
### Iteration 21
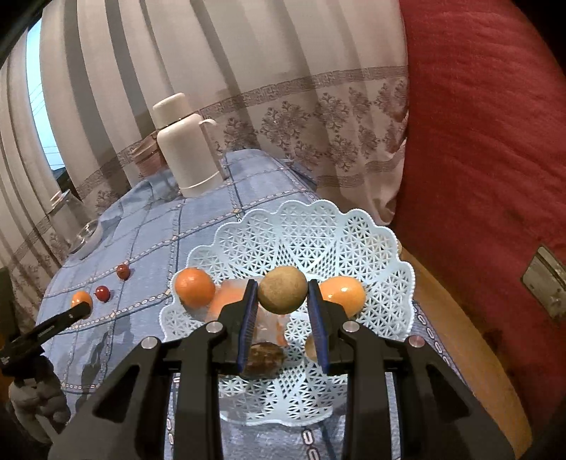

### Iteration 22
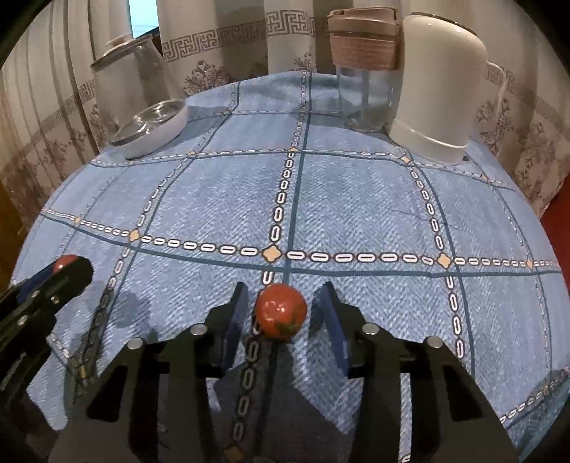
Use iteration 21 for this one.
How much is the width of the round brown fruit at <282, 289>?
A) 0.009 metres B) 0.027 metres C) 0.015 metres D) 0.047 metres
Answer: B
